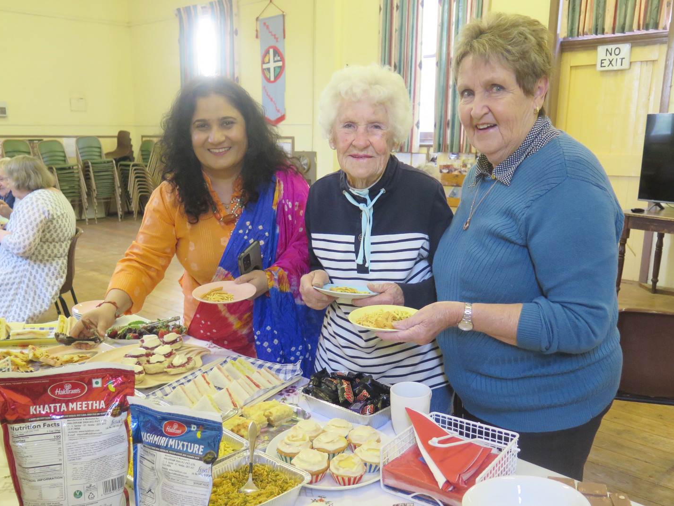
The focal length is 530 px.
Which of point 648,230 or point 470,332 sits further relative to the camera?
point 648,230

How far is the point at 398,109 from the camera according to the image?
1708 mm

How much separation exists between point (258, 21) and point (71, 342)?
7.77m

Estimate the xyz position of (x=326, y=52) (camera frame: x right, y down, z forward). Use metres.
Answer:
(-0.15, -2.88, 7.63)

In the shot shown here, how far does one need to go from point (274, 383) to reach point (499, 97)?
101 cm

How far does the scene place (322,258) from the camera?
5.93ft

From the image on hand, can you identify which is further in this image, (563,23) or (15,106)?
(15,106)

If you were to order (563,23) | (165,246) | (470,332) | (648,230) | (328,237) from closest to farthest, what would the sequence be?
(470,332), (328,237), (165,246), (648,230), (563,23)

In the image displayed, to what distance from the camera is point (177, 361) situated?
1.74m

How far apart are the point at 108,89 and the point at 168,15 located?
2.02 m

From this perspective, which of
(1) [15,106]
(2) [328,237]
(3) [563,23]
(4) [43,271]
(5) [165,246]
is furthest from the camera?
(1) [15,106]

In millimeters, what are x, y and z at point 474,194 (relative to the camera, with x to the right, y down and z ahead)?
(389, -166, 1498)

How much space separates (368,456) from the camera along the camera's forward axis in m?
1.15

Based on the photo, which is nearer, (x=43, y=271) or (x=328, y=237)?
(x=328, y=237)

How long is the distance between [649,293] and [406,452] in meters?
5.25

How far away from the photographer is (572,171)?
1.21 metres

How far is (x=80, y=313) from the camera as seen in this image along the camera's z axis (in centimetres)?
197

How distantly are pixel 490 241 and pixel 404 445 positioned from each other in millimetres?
531

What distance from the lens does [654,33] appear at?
5.16 m

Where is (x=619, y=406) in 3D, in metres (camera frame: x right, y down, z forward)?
(1.84, 1.00, 3.44)

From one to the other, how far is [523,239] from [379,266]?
53 cm

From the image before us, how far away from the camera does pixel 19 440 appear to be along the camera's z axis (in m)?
0.85

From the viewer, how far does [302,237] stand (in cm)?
211
